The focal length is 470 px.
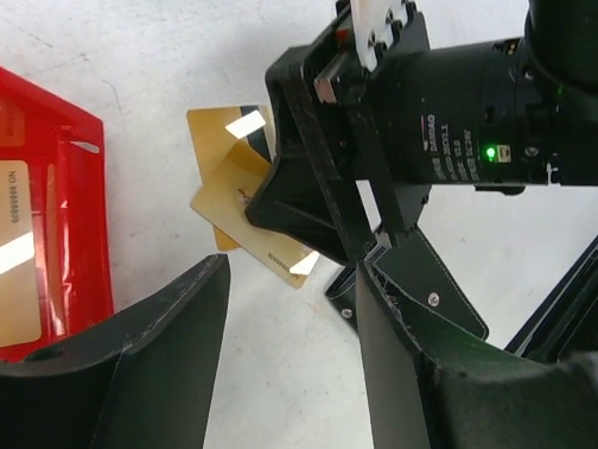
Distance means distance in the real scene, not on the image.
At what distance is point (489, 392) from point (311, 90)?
0.135 metres

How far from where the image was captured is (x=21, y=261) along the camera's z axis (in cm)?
21.7

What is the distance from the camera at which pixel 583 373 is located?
1.29 inches

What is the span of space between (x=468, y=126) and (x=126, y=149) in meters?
0.176

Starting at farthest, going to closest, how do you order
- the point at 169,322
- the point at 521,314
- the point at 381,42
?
the point at 521,314 → the point at 381,42 → the point at 169,322

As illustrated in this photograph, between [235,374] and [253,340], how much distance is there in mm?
21

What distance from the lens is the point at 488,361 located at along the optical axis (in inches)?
2.81

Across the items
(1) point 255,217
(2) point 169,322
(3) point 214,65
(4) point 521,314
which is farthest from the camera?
(4) point 521,314

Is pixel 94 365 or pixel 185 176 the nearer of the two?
pixel 94 365

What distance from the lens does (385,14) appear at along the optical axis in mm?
168

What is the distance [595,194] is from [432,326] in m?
0.478

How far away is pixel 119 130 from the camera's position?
25.1 cm

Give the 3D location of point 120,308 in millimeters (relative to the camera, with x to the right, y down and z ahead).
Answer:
(-91, 42, 238)

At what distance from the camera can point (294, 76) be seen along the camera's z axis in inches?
6.30

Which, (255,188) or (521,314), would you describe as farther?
(521,314)

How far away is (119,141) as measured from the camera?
25.0cm

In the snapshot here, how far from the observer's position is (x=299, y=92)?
0.163 meters

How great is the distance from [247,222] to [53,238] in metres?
0.109

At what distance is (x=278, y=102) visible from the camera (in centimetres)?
17.4

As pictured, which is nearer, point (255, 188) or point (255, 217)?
point (255, 217)

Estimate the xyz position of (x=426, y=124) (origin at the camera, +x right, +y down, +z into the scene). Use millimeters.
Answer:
(47, -37, 172)

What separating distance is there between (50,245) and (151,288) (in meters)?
0.058

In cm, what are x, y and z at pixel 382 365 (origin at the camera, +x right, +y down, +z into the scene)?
(1.8, 3.0, 9.9)
